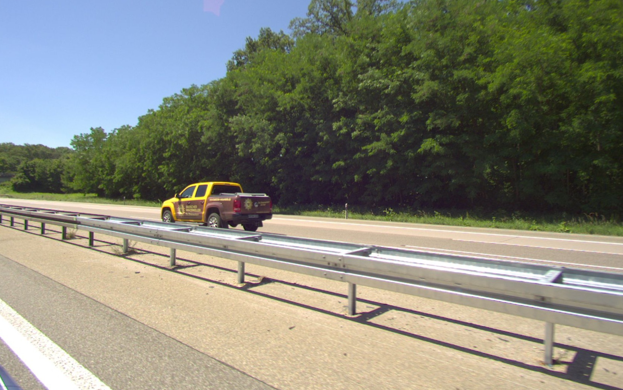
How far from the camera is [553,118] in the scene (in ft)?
75.0

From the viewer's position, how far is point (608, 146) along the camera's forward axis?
23.3 m

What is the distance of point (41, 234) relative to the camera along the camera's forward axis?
464 inches

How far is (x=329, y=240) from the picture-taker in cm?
1220

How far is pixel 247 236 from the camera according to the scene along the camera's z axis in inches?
491

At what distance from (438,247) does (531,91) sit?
574 inches

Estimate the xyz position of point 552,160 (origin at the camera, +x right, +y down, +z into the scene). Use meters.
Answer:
(14.77, -2.08, 23.82)

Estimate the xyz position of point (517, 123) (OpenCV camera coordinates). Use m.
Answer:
(14.30, -4.84, 26.79)

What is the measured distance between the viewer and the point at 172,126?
143 feet

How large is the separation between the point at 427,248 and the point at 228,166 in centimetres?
3302

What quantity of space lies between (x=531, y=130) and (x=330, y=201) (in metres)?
17.6

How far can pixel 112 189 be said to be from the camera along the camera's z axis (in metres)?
62.7

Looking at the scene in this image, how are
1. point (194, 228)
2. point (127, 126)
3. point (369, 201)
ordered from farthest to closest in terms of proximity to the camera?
point (127, 126) → point (369, 201) → point (194, 228)

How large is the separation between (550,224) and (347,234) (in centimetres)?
1435

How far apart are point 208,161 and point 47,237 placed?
30.2m

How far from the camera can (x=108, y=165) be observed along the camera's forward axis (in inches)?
2344

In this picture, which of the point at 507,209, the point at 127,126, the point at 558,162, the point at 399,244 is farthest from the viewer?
the point at 127,126

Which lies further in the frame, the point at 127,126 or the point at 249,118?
the point at 127,126

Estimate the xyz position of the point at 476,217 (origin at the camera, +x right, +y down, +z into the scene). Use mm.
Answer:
(10403, 1393, 24469)

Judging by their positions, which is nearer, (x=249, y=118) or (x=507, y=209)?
(x=507, y=209)

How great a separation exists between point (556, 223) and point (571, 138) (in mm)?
4852

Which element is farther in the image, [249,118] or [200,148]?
[200,148]

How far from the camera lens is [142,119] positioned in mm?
50801
